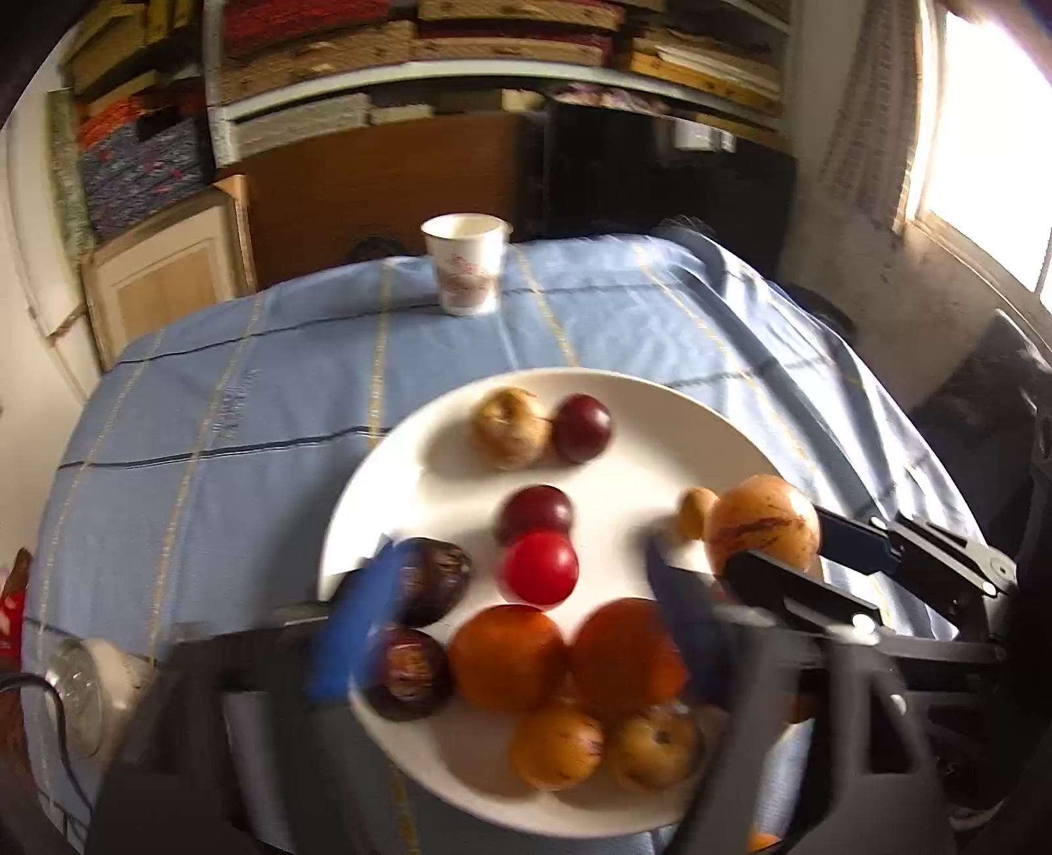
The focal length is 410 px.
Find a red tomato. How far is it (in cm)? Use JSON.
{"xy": [538, 568], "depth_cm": 15.0}
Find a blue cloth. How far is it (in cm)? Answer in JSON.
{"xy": [210, 458], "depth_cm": 23.9}
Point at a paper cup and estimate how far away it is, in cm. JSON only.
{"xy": [465, 244], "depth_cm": 31.0}
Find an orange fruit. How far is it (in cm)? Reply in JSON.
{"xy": [509, 654], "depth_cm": 12.8}
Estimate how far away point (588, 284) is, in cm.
42.3
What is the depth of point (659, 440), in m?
0.251
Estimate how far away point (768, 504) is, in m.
0.110
